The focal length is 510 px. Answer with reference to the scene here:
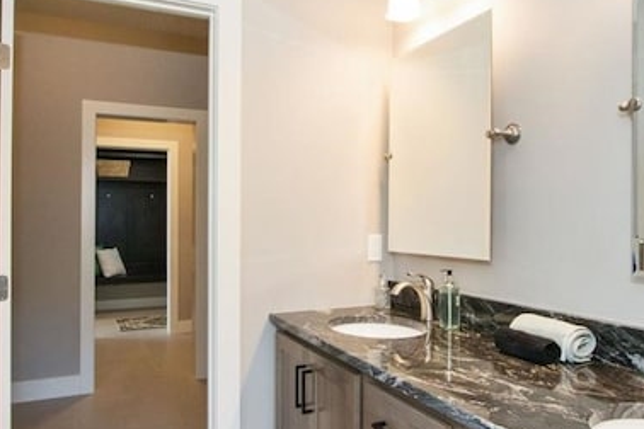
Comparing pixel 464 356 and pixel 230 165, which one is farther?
pixel 230 165

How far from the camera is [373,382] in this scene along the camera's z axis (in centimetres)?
135

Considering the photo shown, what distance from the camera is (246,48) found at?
80.0 inches

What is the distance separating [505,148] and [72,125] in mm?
3294

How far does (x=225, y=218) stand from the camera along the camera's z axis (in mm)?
1977

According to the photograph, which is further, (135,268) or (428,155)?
(135,268)

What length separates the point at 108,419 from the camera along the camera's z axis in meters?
3.34

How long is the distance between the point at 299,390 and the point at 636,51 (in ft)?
4.87

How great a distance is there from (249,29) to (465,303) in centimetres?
136

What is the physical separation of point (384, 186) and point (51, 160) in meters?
2.74

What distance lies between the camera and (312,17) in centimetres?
217

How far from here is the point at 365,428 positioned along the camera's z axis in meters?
1.39

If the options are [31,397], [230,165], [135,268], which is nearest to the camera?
[230,165]

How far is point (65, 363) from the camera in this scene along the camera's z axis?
3.82 metres

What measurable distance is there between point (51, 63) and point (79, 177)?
2.73 feet

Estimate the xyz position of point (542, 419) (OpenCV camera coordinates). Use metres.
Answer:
(0.42, 0.39, 0.93)

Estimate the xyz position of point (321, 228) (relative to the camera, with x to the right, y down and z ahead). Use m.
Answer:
(0.00, 0.06, 2.17)

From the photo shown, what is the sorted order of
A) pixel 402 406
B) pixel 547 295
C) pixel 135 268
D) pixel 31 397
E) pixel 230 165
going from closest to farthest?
pixel 402 406 < pixel 547 295 < pixel 230 165 < pixel 31 397 < pixel 135 268

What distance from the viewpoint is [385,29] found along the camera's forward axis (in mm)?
2323

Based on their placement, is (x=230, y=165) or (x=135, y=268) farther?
(x=135, y=268)

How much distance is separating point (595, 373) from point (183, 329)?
5.47m

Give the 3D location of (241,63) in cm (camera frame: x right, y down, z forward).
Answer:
(-31, -59, 201)

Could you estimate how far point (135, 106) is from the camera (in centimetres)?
400
